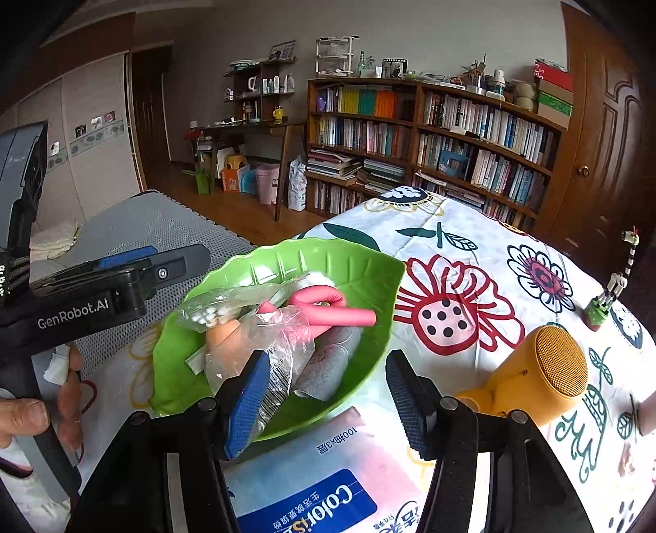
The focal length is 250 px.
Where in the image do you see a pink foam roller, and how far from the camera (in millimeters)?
(328, 314), 190 millimeters

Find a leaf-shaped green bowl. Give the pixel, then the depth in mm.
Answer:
(369,271), 264 mm

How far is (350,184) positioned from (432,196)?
123.1 centimetres

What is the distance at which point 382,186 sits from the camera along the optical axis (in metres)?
1.509

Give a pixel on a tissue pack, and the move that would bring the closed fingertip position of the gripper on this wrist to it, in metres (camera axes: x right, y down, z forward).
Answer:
(312,484), offset (-0.010, 0.065, -0.027)

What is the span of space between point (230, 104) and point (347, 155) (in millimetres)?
1676

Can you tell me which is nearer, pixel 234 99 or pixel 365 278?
pixel 365 278

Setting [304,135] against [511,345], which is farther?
[304,135]

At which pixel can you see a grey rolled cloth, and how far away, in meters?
(328, 369), 0.165 meters

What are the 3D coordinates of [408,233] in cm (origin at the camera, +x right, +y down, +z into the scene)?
(12.0, -8.5, 36.7)

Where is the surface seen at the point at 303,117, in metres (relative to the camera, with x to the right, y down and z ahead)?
(-0.220, -1.410, 1.723)

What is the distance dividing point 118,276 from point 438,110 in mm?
1539

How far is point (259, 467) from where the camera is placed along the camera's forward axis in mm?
109

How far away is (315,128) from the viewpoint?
1572mm

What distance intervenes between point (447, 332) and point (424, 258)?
0.120 metres

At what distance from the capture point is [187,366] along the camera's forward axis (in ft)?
0.597

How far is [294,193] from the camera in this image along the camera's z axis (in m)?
1.894

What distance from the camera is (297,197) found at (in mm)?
1912

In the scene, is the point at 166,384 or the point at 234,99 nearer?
the point at 166,384

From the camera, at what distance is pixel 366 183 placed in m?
1.579

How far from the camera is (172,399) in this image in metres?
0.146
